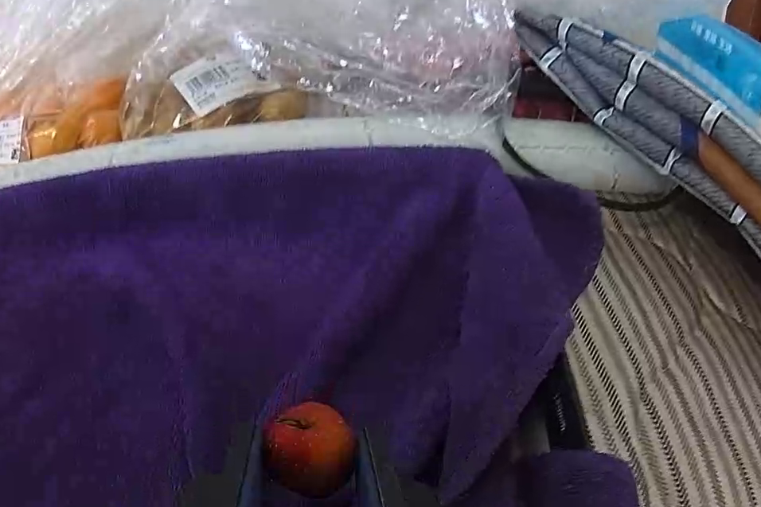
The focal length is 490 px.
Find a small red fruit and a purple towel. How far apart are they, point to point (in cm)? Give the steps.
Small red fruit: pixel (310, 444), depth: about 10.8 cm
Purple towel: pixel (71, 344), depth: about 17.6 cm
Difference in the image plane: about 9.5 cm
Depth difference = 17.6 - 10.8 = 6.8 cm
Straight-line distance = sqrt(difference in the image plane^2 + depth difference^2) = sqrt(9.5^2 + 6.8^2) = 11.7 cm
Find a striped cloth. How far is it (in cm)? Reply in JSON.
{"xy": [681, 311], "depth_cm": 16.6}
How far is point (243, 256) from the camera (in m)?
0.189
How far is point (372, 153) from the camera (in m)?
0.183
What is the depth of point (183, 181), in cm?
19.5
